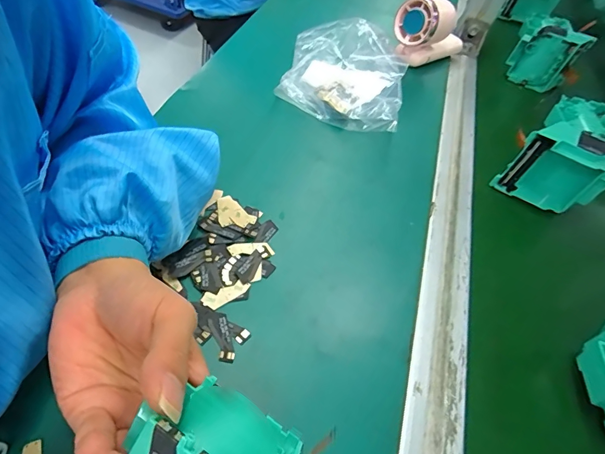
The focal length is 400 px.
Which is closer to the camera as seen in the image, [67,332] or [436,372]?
[67,332]

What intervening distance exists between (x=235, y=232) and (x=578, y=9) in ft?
3.15

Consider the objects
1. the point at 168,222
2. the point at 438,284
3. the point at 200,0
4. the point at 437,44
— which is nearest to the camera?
the point at 168,222

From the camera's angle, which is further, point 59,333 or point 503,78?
point 503,78

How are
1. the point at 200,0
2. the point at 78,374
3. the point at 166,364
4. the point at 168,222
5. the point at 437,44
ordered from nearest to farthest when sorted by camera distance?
1. the point at 166,364
2. the point at 78,374
3. the point at 168,222
4. the point at 437,44
5. the point at 200,0

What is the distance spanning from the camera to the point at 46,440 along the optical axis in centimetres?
21.7

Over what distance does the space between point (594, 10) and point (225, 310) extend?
3.154 ft

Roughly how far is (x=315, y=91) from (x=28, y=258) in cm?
37.5

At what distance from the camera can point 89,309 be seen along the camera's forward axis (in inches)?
7.81

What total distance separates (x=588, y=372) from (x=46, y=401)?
1.164ft

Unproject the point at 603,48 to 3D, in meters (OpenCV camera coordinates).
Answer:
(0.475, -0.290, 0.708)

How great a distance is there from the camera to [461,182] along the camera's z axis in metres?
0.44

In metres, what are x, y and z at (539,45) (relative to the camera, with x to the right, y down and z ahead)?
(0.310, -0.245, 0.575)

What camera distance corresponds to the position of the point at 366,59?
51.0 cm

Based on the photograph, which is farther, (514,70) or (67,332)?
(514,70)

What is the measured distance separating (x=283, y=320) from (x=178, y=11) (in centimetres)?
188.9

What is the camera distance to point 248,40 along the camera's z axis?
0.74 metres

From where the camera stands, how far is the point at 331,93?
469 millimetres

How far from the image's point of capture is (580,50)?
0.58 m

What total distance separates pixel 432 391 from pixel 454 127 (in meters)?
0.33

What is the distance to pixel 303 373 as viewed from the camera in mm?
278

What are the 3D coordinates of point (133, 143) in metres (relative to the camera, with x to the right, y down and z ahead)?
(-0.123, -0.061, 0.272)

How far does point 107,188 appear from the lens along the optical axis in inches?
9.30
